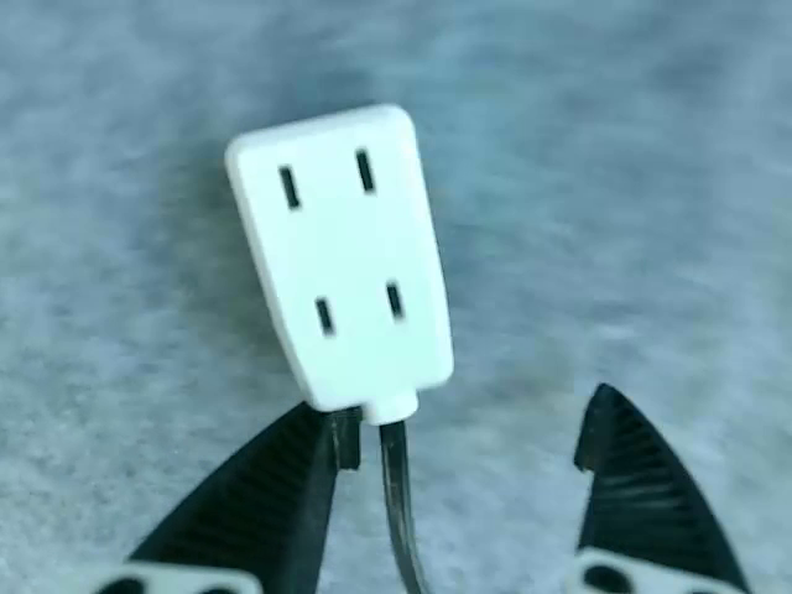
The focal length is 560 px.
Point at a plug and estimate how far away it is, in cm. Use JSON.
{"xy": [328, 188], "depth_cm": 9.4}
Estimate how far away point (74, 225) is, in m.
0.11
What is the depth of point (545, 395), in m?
0.13
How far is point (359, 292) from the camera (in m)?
0.10
